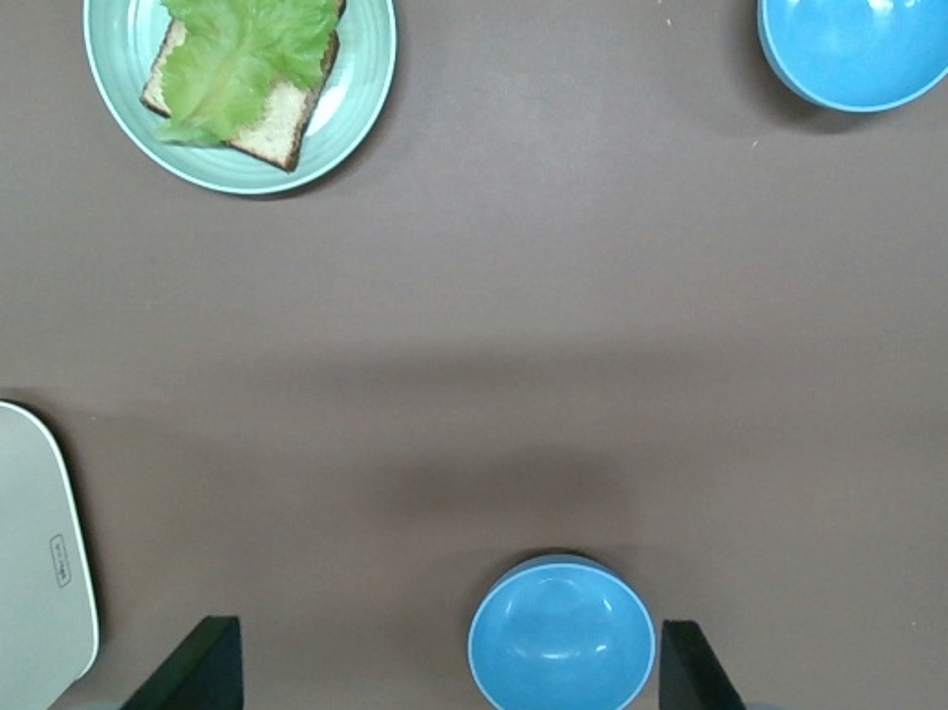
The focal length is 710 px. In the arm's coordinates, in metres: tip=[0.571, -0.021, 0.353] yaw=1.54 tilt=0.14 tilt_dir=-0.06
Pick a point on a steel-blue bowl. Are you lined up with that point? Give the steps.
Steel-blue bowl: pixel (562, 643)
Where the gripper would land: (487, 341)
Offset right in the picture ≈ 0.054 m
Offset up in the picture ≈ -0.237 m
Picture right, in the arm's axes = (cos(yaw), sin(yaw)) = (cos(1.54), sin(1.54)) = (0.031, 1.000)
Picture up, in the arm's axes = (-sin(yaw), cos(yaw)) = (-1.000, 0.031)
Move = offset right * picture right + offset up * picture up = 0.054 * (0.031, 1.000) + (-0.237) * (-1.000, 0.031) = (0.239, 0.047) m
Goal = tip + move = (0.571, -0.021) + (0.239, 0.047) = (0.810, 0.026) m
Distance to move = sqrt(0.239^2 + 0.047^2) = 0.244 m
Lined up (within 0.02 m)? 0.244 >= 0.02, so no
